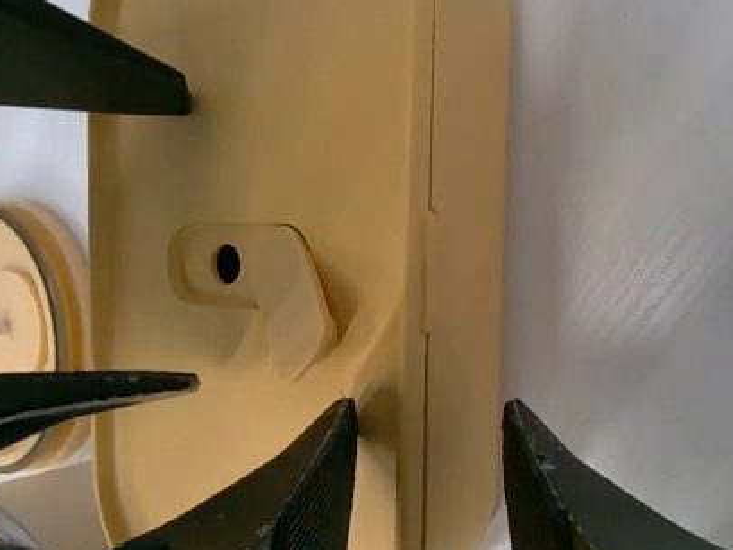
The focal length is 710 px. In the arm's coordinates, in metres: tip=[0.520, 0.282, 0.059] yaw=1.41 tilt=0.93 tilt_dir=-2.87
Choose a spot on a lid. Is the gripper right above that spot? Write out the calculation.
Lid: at (6, 292)
Where the gripper would land: (428, 413)
Offset right in the picture ≈ -0.218 m
Offset up in the picture ≈ 0.020 m
Picture right, in the arm's axes = (cos(yaw), sin(yaw)) = (cos(1.41), sin(1.41)) = (0.160, 0.987)
Picture up, in the arm's axes = (-sin(yaw), cos(yaw)) = (-0.987, 0.160)
Move = offset right × picture right + offset up × picture up = -0.218 × (0.160, 0.987) + 0.020 × (-0.987, 0.160) = (-0.055, -0.212) m
Target = tip + move = (0.520, 0.282) + (-0.055, -0.212) = (0.465, 0.070) m
Length of the move = √((-0.055)² + (-0.212)²) = 0.219 m
Lined up (within 0.02 m)? 0.219 ≥ 0.02, so no
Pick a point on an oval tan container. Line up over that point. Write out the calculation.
Oval tan container: at (45, 513)
Where the gripper would land: (428, 413)
Offset right in the picture ≈ -0.136 m
Offset up in the picture ≈ -0.046 m
Picture right, in the arm's axes = (cos(yaw), sin(yaw)) = (cos(1.41), sin(1.41)) = (0.160, 0.987)
Picture up, in the arm's axes = (-sin(yaw), cos(yaw)) = (-0.987, 0.160)
Move = offset right × picture right + offset up × picture up = -0.136 × (0.160, 0.987) + (-0.046) × (-0.987, 0.160) = (0.024, -0.142) m
Target = tip + move = (0.520, 0.282) + (0.024, -0.142) = (0.544, 0.140) m
Length of the move = √(0.024² + (-0.142)²) = 0.144 m
Lined up already (within 0.02 m)? 0.144 ≥ 0.02, so no
